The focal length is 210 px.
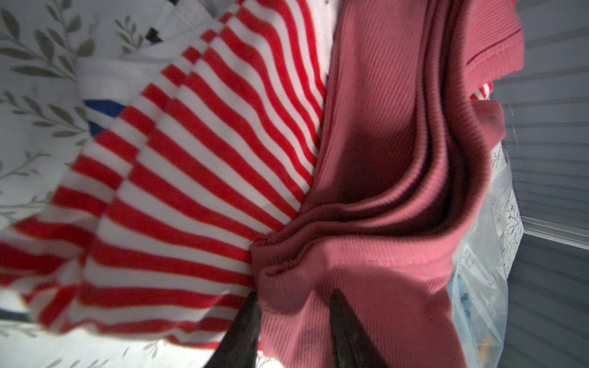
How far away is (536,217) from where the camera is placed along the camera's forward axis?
636 millimetres

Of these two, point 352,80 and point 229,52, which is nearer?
point 229,52

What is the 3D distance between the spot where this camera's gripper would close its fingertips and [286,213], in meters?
0.037

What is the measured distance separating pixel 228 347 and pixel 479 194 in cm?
10.2

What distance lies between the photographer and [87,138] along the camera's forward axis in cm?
8.5

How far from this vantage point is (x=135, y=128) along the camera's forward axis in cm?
6.4

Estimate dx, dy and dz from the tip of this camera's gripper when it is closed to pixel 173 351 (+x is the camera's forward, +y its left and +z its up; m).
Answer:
(0.024, 0.070, -0.041)

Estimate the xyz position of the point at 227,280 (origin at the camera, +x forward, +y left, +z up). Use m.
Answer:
(0.082, 0.026, -0.036)

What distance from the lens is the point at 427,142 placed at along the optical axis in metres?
0.084

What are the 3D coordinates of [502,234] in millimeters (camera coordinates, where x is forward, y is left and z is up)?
(502, -508, -115)

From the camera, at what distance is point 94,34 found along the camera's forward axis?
81 millimetres

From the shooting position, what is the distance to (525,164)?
0.465m

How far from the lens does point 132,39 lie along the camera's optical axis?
3.45 inches

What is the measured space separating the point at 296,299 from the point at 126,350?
0.319 feet

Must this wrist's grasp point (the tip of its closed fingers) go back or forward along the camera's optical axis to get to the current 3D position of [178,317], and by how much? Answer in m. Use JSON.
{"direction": "back", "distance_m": 0.026}

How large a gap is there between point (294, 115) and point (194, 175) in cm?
4.6

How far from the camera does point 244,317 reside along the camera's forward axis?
0.247 feet

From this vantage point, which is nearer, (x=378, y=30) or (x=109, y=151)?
(x=109, y=151)

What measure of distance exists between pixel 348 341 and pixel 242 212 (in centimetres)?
5.4

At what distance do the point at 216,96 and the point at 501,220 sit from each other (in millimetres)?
646

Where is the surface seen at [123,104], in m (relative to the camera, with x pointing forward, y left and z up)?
(0.073, 0.060, 0.026)

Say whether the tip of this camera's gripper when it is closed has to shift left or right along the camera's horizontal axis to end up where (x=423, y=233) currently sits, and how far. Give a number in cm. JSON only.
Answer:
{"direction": "right", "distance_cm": 5.5}

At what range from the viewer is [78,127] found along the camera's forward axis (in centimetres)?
8.3

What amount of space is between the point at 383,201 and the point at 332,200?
0.079ft

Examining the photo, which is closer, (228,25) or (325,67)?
(228,25)
